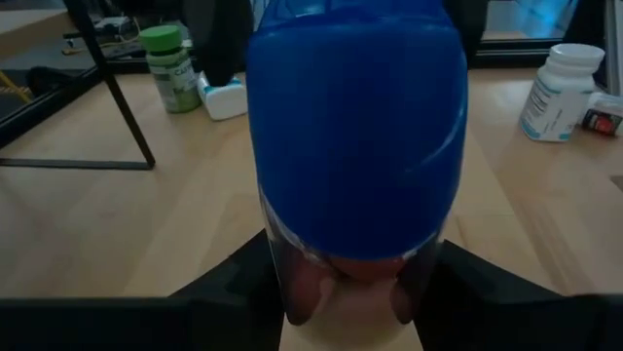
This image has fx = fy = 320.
- Taking min over x of the image's centre point and the white bottle near column 563, row 87, which would be picked, the object or the centre?
= the centre
- Does hugging the left side of the frame give more or less clearance from the white bottle near column 563, row 87 than hugging the right side?
= more
